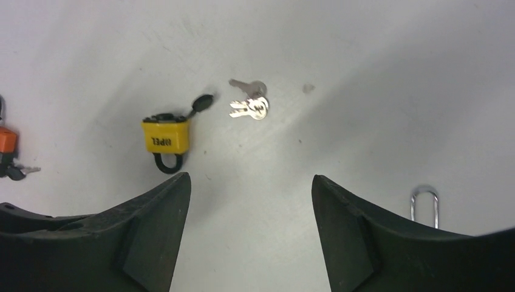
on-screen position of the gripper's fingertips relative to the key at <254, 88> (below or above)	below
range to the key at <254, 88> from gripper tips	5.7 inches
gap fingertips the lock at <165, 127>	6.3 inches
